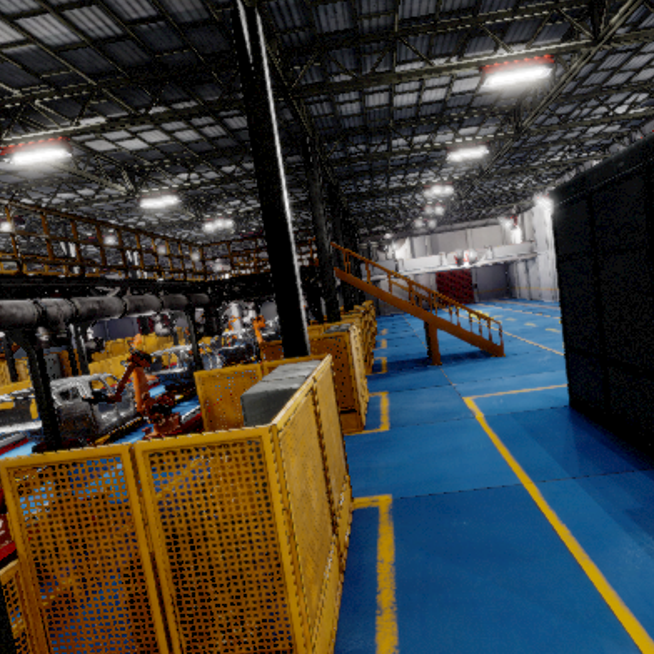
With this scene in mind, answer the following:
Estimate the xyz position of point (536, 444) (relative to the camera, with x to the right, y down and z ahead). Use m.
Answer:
(3.67, 2.07, 9.05)

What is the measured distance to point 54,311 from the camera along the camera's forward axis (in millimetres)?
9725

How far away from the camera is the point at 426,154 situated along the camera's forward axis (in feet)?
86.1

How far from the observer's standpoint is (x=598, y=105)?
71.2 ft

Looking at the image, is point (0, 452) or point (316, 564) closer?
point (316, 564)

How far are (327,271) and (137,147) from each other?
8530mm

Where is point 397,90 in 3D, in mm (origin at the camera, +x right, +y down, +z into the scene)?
(2304, -7503, 17375)

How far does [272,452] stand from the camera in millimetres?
3651

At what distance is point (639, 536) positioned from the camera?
219 inches

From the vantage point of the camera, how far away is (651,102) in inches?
882

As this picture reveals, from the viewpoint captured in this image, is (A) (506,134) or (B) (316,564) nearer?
(B) (316,564)

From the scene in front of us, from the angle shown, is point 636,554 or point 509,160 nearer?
point 636,554

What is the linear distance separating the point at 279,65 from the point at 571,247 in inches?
316

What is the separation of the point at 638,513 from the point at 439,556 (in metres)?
2.48

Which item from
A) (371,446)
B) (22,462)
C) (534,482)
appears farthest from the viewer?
(371,446)

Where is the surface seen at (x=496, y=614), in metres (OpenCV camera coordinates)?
(1.55, 2.63, 4.66)

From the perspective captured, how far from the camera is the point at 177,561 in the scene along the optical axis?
4070 millimetres

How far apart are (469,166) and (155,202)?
15.8 metres

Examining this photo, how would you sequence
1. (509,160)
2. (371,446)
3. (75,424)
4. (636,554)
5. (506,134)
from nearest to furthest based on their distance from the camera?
(636,554)
(371,446)
(75,424)
(506,134)
(509,160)

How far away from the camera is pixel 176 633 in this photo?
3824 mm

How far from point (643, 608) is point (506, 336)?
2126 centimetres

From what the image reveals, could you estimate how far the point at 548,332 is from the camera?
936 inches

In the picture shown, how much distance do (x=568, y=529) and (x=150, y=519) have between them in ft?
15.4
